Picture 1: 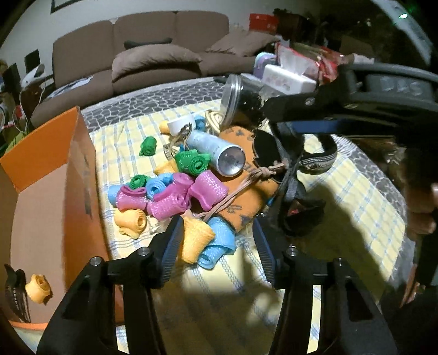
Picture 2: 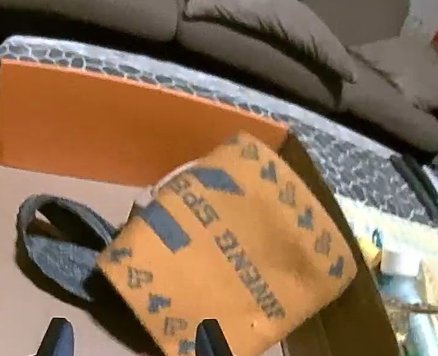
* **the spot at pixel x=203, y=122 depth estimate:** 28 centimetres
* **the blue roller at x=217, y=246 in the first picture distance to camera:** 14 centimetres
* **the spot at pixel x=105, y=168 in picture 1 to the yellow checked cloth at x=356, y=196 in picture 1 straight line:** 42 centimetres
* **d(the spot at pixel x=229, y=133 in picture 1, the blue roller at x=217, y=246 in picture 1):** 16 centimetres
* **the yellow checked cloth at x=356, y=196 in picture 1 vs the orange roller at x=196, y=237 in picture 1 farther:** The yellow checked cloth
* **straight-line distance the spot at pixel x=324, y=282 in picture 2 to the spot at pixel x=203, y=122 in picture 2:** 14 centimetres
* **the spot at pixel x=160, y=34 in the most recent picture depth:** 93 centimetres
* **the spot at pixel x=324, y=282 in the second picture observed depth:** 20 centimetres
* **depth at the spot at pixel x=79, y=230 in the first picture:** 9 centimetres
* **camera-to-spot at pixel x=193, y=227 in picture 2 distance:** 20 centimetres
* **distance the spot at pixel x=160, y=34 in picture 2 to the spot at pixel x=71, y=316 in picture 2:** 87 centimetres
